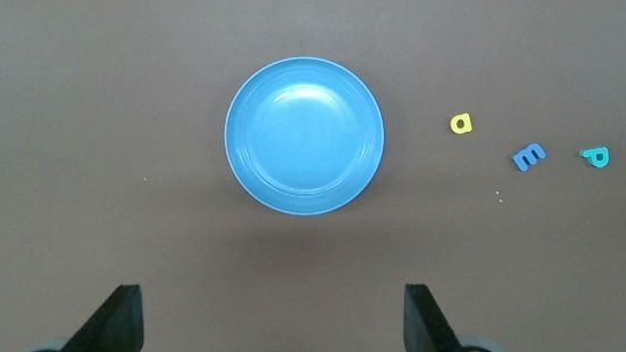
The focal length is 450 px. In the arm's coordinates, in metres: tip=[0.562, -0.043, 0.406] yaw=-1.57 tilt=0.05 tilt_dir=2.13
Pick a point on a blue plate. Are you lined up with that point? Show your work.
Blue plate: pixel (303, 122)
Where the gripper would land: (309, 138)
Gap right in the image ≈ -0.006 m
Gap up in the image ≈ 0.021 m
Image right, in the arm's axes = (cos(yaw), sin(yaw)) = (cos(-1.57), sin(-1.57)) = (0.001, -1.000)
Image up, in the arm's axes = (-sin(yaw), cos(yaw)) = (1.000, 0.001)
Move = gap right × image right + gap up × image up = -0.006 × (0.001, -1.000) + 0.021 × (1.000, 0.001) = (0.021, 0.006) m
Target = tip + move = (0.562, -0.043) + (0.021, 0.006) = (0.583, -0.037) m
Distance to move = √(0.021² + 0.006²) = 0.022 m
Lined up (within 0.02 m)? 0.022 ≥ 0.02, so no
